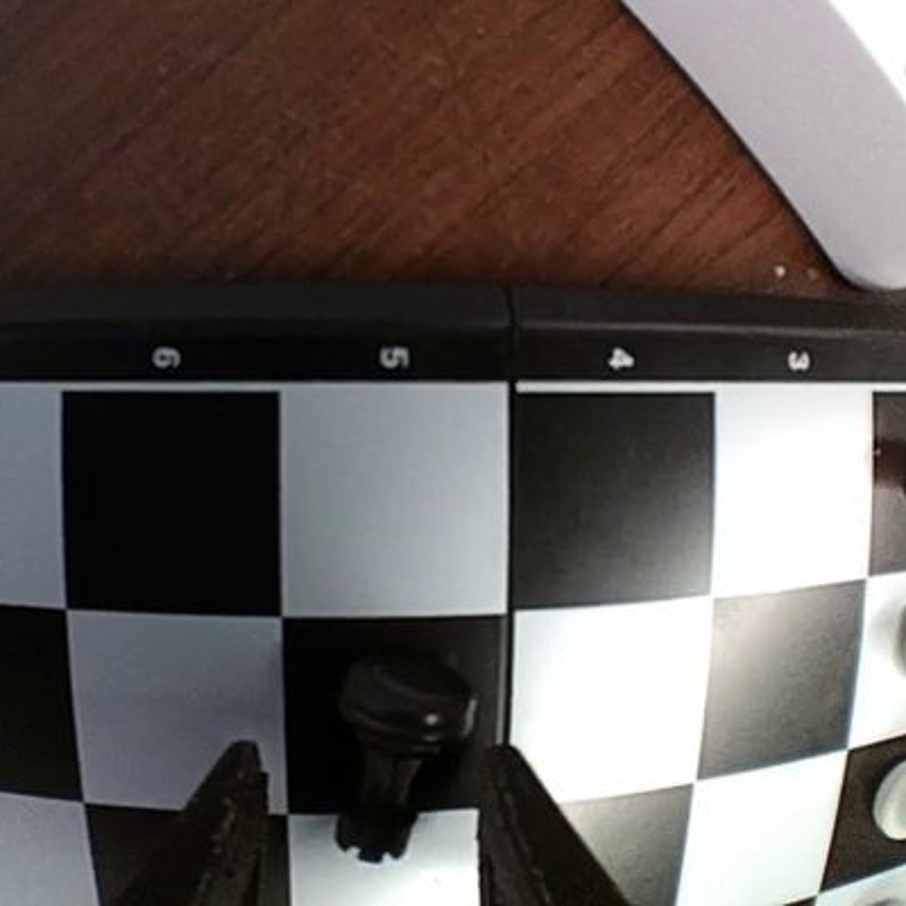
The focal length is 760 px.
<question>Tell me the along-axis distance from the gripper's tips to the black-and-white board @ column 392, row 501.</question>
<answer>About 1.0 in</answer>
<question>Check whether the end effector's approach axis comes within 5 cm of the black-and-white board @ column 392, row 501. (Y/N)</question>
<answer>Y</answer>
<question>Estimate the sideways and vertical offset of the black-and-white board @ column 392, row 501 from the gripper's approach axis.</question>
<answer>Right 0.1 in; up 1.1 in</answer>
